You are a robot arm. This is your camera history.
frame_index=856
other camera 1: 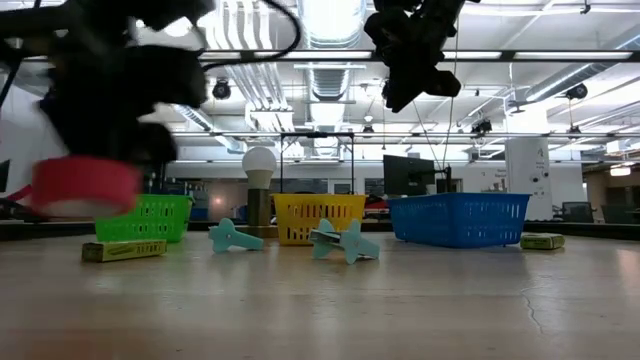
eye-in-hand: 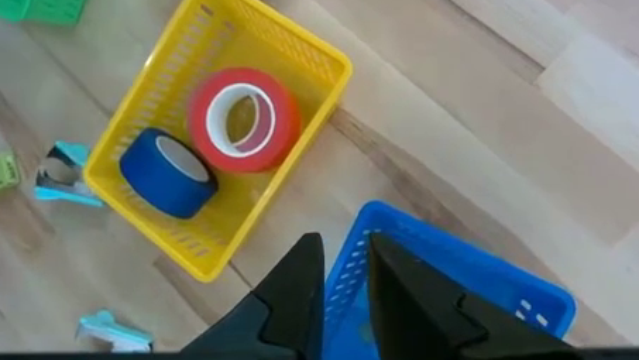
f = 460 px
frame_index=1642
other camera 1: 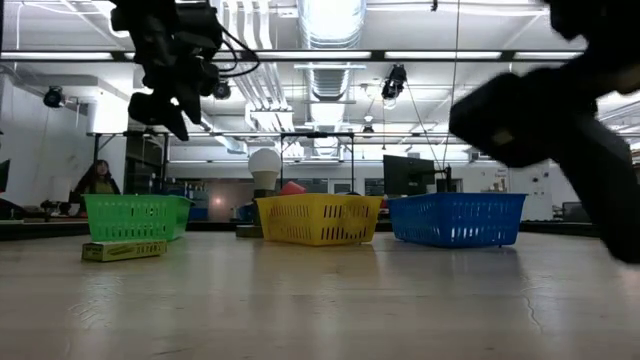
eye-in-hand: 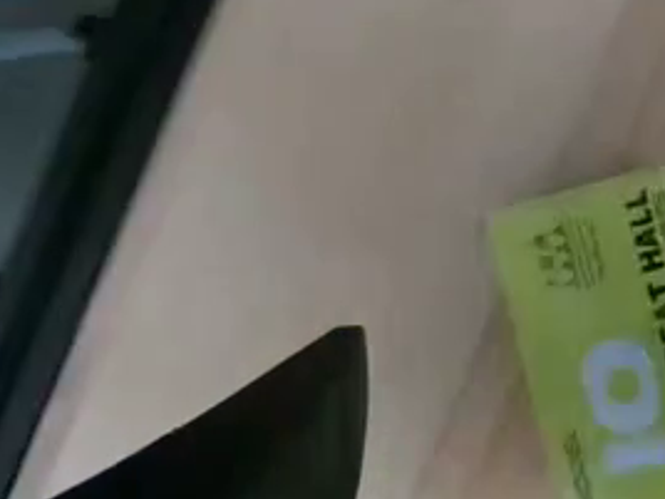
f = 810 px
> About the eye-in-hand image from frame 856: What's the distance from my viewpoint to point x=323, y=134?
0.310 m
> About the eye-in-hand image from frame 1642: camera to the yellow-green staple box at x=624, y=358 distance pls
0.111 m
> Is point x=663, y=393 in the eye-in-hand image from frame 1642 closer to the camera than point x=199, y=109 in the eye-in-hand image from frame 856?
Yep
